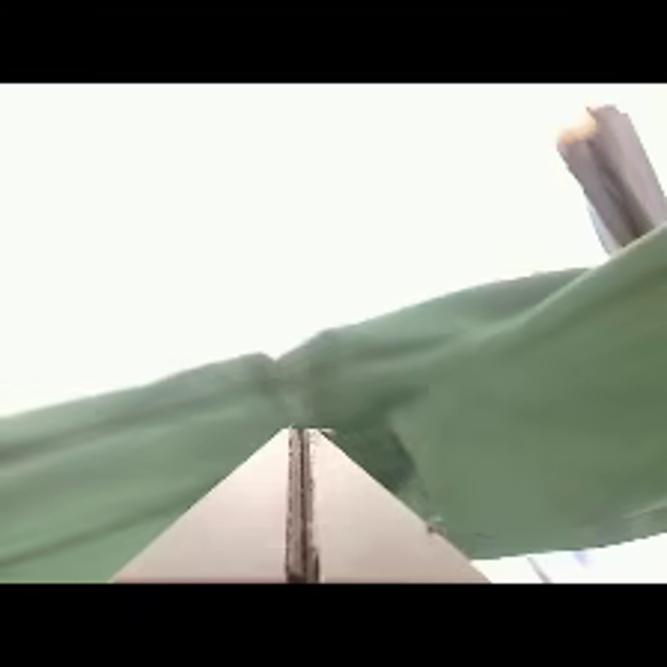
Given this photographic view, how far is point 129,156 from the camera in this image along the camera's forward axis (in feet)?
1.345

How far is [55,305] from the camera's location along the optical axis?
0.364 meters

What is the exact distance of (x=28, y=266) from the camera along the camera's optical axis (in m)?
0.359

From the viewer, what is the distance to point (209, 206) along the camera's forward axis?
444 millimetres

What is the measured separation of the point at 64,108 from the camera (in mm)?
388

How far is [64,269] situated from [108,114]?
0.098 meters

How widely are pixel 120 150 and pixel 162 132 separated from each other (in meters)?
0.032

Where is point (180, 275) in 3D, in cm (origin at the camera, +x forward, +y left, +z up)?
(41.7, 7.6, 4.1)

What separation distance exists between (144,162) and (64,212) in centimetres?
6.3

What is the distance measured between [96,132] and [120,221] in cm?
5.2

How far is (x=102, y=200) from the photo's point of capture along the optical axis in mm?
394

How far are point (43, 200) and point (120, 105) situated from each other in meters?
0.079

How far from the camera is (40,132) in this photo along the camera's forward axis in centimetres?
37.8

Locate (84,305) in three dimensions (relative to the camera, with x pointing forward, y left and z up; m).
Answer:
(0.374, 0.118, 0.021)

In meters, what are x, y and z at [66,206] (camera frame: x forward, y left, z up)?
(0.380, 0.130, 0.074)

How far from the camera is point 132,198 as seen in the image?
0.407 meters

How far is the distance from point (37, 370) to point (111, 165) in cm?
12.7

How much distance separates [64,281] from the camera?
37.0cm
